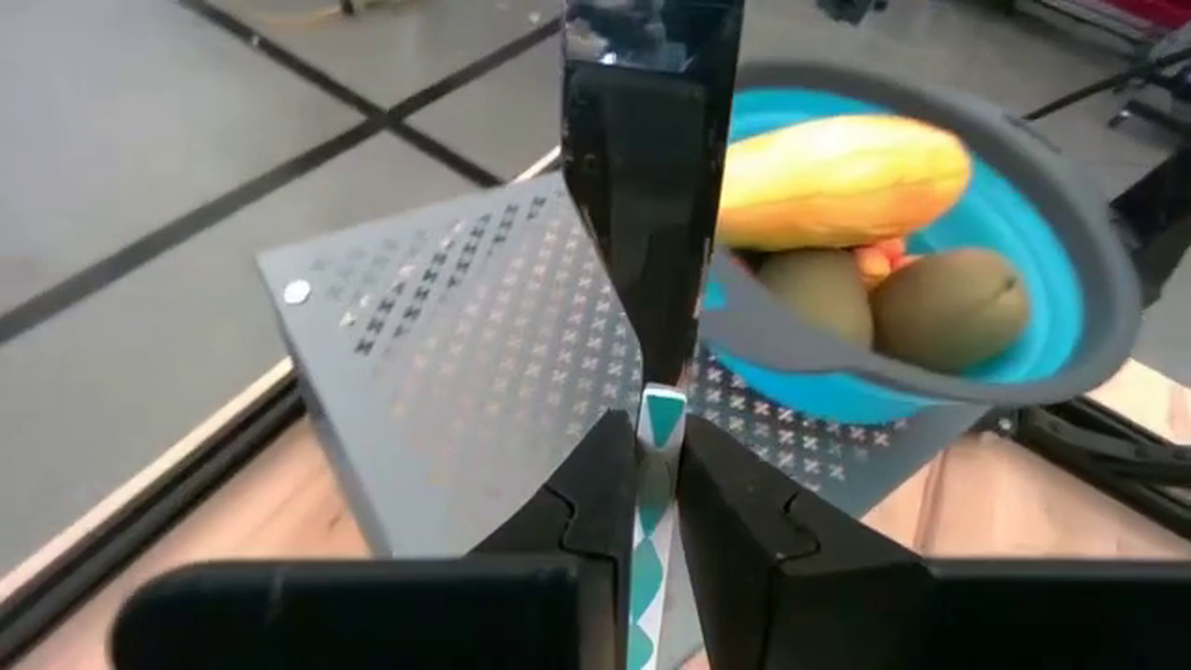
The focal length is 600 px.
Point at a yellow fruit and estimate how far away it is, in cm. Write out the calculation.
Location: (842, 183)
Endpoints: (839, 118), (846, 246)
Apparent size = √((846 - 839)² + (246 - 118)²) = 128 px
Actual size ≈ 4.8 cm
Depth = focal length · actual size / apparent size = 600 · 4.8 / 128 = 22.5 cm
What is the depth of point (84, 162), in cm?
148.2
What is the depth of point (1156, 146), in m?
2.764
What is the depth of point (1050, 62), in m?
3.005
